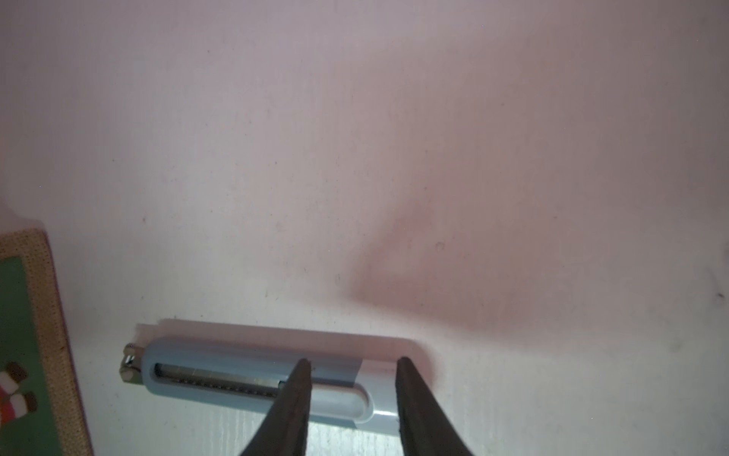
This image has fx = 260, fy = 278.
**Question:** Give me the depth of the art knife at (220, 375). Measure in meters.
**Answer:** 0.129 metres

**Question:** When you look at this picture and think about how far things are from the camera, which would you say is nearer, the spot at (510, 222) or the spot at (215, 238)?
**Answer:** the spot at (510, 222)

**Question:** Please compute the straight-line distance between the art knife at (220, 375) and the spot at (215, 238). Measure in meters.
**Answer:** 0.065 metres

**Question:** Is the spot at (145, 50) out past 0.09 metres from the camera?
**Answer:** yes

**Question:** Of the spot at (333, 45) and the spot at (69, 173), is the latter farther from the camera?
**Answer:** yes

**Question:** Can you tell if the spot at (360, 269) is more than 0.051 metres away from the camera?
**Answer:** yes

